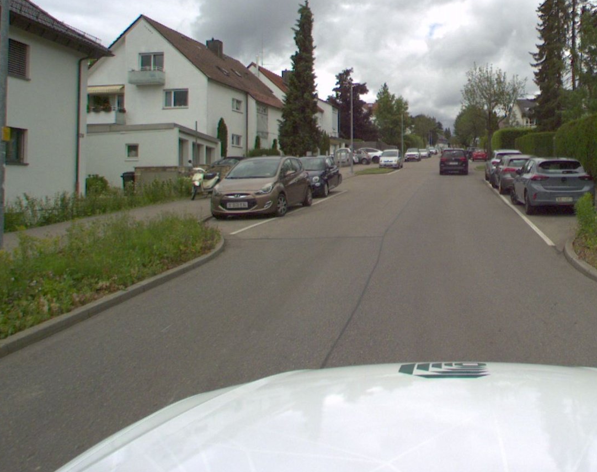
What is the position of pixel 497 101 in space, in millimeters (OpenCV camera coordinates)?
(13682, -9014, 34229)

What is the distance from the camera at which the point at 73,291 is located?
662 cm

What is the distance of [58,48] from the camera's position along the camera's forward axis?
836 inches

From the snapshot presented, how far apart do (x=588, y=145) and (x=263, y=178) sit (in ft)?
38.5

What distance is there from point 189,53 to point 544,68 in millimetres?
27873

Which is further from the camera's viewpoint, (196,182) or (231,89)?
(231,89)

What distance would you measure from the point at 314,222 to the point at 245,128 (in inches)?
1327

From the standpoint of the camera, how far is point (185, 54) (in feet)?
129

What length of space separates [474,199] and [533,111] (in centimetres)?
3072

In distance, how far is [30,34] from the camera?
19821 millimetres

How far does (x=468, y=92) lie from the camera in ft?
125

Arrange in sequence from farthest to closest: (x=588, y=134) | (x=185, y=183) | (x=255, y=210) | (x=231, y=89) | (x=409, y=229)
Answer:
(x=231, y=89), (x=185, y=183), (x=588, y=134), (x=255, y=210), (x=409, y=229)

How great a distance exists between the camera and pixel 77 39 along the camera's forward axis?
20.9 metres

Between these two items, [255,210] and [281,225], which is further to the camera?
[255,210]

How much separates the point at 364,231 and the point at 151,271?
4299mm

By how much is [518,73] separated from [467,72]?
154 inches

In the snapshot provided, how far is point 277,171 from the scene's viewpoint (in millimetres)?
14778

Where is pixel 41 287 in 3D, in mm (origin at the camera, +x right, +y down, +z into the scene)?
(-2557, 467, 6630)

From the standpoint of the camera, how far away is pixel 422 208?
46.7 ft

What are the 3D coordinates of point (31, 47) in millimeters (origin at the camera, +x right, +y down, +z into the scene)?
(-8547, -6329, 19951)

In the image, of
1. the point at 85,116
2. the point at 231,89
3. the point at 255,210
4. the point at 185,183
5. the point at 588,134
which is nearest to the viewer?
the point at 255,210

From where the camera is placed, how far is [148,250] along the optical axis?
842 cm

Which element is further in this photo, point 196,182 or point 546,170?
point 196,182
